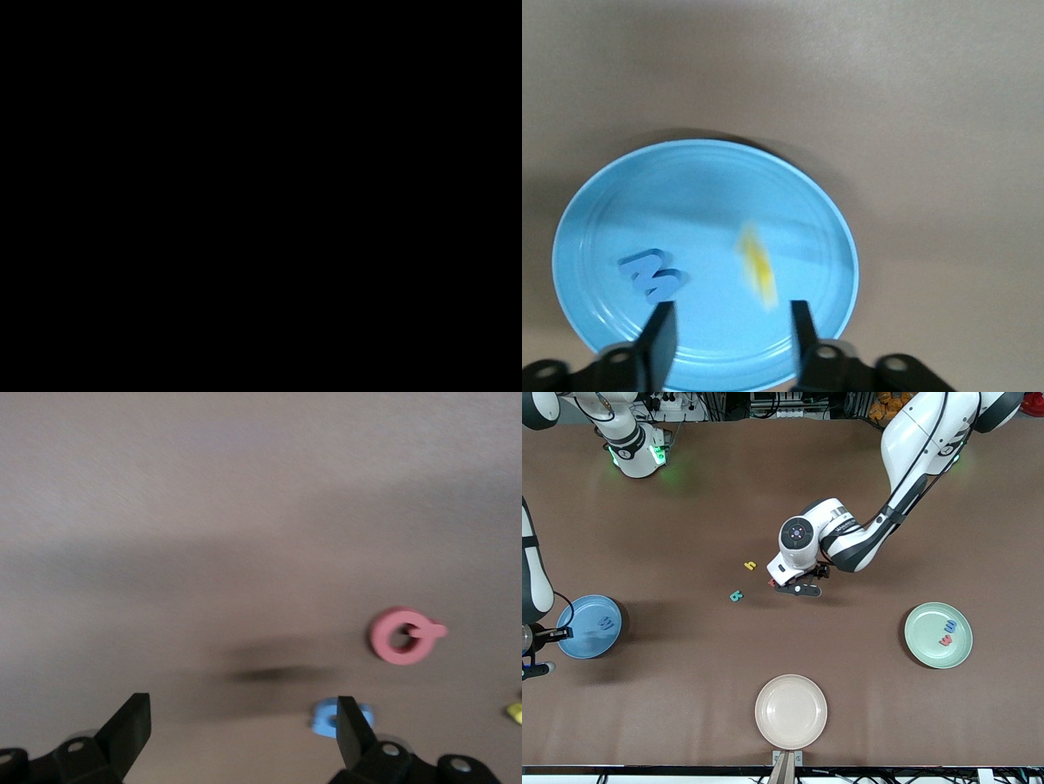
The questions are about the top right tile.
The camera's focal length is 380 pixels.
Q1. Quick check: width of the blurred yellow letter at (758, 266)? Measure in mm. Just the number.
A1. 19

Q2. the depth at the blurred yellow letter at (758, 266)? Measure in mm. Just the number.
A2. 265

